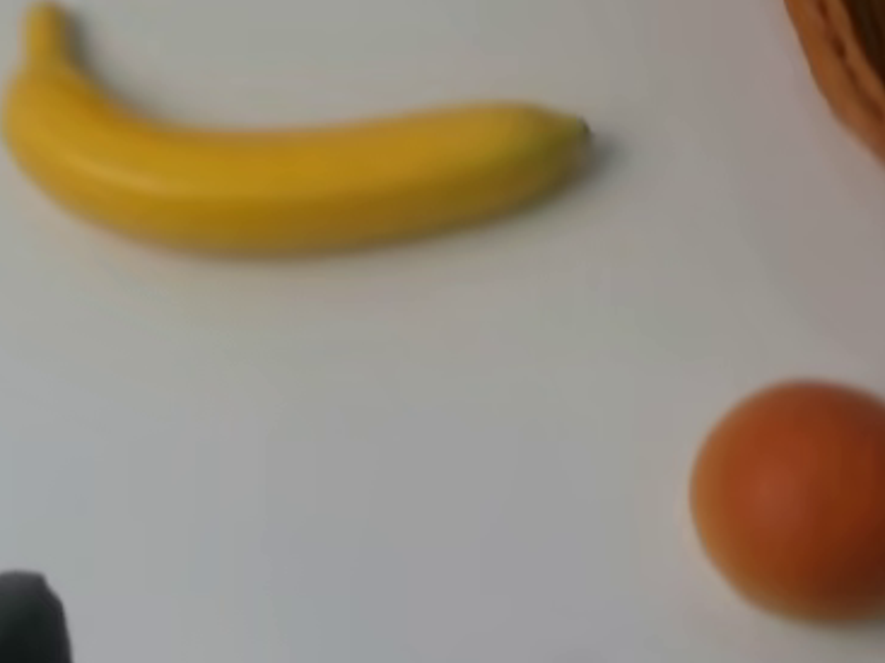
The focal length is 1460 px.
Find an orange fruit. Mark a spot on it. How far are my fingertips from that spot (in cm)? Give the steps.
Where the fingertips would meet: at (533, 612), depth ≈ 12.4 cm
Orange fruit: at (816, 497), depth ≈ 37.2 cm
Ahead = object depth − fingertip depth = 37.2 − 12.4 = 24.8 cm
Right of the fingertips ≈ 7.9 cm
Down from the fingertips ≈ 3.1 cm
Total distance = √(ahead² + right² + down²) = √(24.8² + 7.9² + 3.1²) = 26.2 cm
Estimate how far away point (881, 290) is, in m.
0.45
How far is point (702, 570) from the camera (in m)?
0.41
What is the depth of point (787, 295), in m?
0.45
